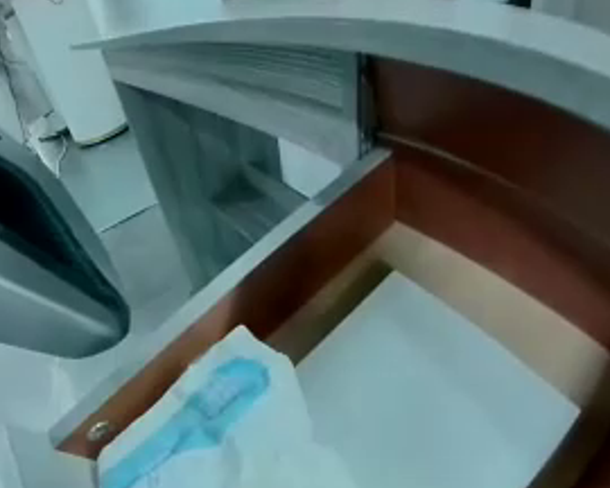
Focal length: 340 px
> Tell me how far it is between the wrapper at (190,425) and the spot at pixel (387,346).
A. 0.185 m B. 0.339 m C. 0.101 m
C
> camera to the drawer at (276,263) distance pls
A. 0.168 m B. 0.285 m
A
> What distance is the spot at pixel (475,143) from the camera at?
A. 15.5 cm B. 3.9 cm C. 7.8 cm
A
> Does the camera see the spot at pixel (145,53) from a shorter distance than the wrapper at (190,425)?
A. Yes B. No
B
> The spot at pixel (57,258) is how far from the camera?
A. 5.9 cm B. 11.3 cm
B
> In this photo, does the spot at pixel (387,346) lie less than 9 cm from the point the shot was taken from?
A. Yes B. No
B
